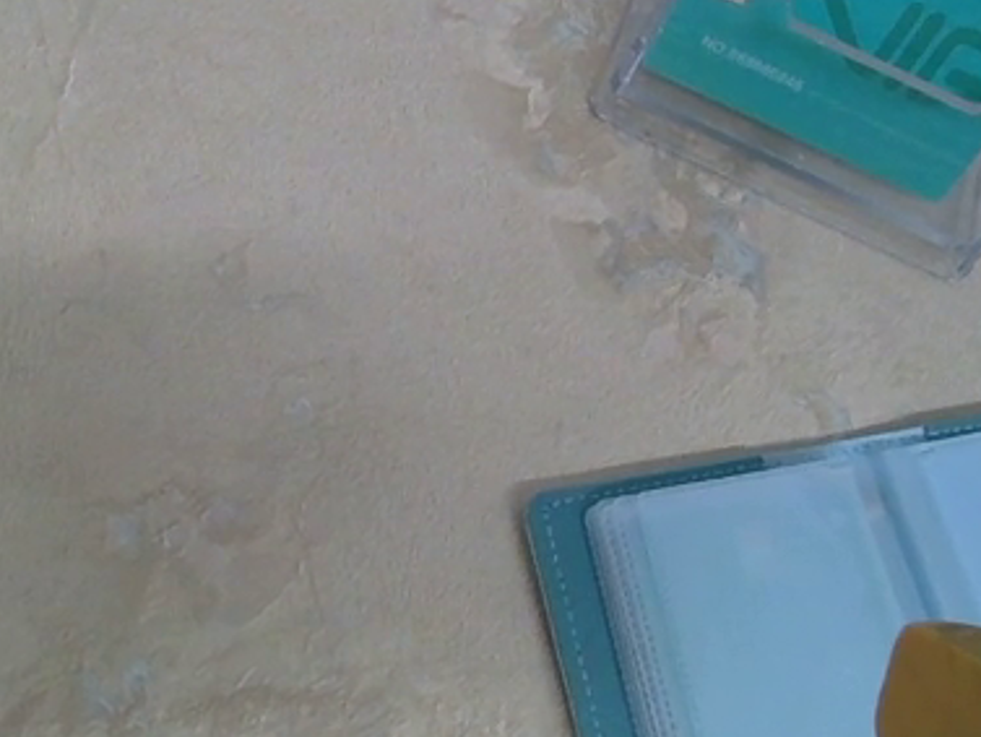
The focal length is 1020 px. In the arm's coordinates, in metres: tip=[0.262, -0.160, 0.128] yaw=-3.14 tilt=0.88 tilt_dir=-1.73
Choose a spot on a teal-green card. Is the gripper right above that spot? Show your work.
Teal-green card: pixel (833, 16)
Where the gripper would land: (252, 714)
Gap right in the picture ~ 0.126 m
Gap up in the picture ~ 0.155 m
Picture right, in the arm's axes = (cos(yaw), sin(yaw)) = (cos(-3.14), sin(-3.14)) = (-1.000, -0.002)
Picture up, in the arm's axes = (-sin(yaw), cos(yaw)) = (0.002, -1.000)
Move = gap right * picture right + gap up * picture up = 0.126 * (-1.000, -0.002) + 0.155 * (0.002, -1.000) = (-0.126, -0.155) m
Goal = tip + move = (0.262, -0.160) + (-0.126, -0.155) = (0.136, -0.315) m
Distance to move = sqrt((-0.126)**2 + (-0.155)**2) = 0.200 m
Lined up (within 0.02 m)? 0.200 >= 0.02, so no
